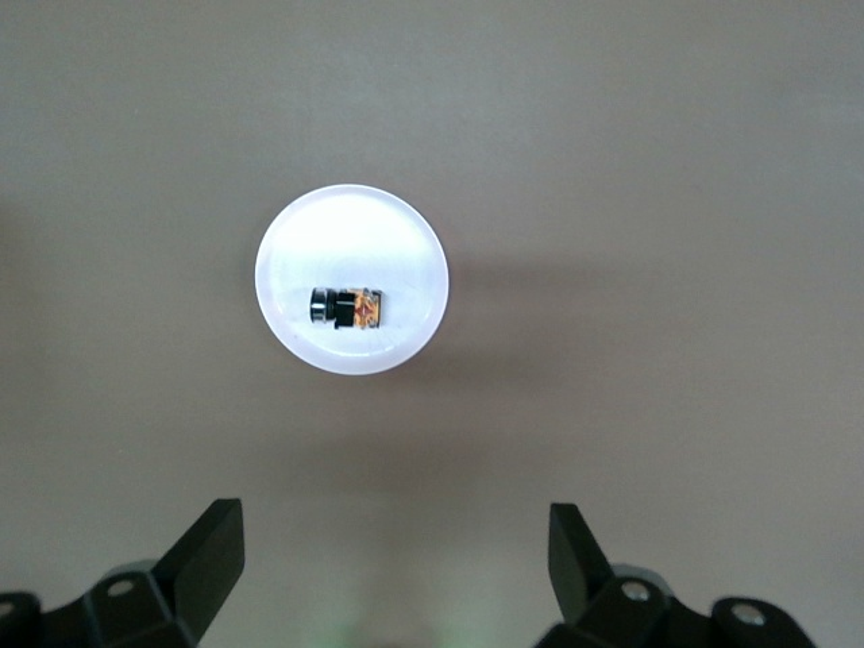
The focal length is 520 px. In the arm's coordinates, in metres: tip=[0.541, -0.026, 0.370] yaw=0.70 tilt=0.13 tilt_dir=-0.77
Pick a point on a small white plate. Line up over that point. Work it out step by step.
Small white plate: at (355, 240)
Going straight down, the gripper lands at: (415, 298)
Offset right in the image ≈ -0.057 m
Offset up in the image ≈ 0.057 m
Image right, in the arm's axes = (cos(yaw), sin(yaw)) = (cos(0.70), sin(0.70)) = (0.765, 0.644)
Image up, in the arm's axes = (-sin(yaw), cos(yaw)) = (-0.644, 0.765)
Move = offset right × image right + offset up × image up = -0.057 × (0.765, 0.644) + 0.057 × (-0.644, 0.765) = (-0.080, 0.007) m
Goal = tip + move = (0.541, -0.026) + (-0.080, 0.007) = (0.461, -0.019) m
Distance to move = √((-0.080)² + 0.007²) = 0.080 m
Lined up before moving (within 0.02 m)? 0.080 ≥ 0.02, so no
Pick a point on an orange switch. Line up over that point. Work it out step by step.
Orange switch: at (347, 308)
Going straight down, the gripper lands at: (415, 298)
Offset right in the image ≈ -0.064 m
Offset up in the image ≈ -0.004 m
Image right, in the arm's axes = (cos(yaw), sin(yaw)) = (cos(0.70), sin(0.70)) = (0.765, 0.644)
Image up, in the arm's axes = (-sin(yaw), cos(yaw)) = (-0.644, 0.765)
Move = offset right × image right + offset up × image up = -0.064 × (0.765, 0.644) + (-0.004) × (-0.644, 0.765) = (-0.046, -0.044) m
Goal = tip + move = (0.541, -0.026) + (-0.046, -0.044) = (0.495, -0.070) m
Distance to move = √((-0.046)² + (-0.044)²) = 0.064 m
Lined up before moving (within 0.02 m)? 0.064 ≥ 0.02, so no
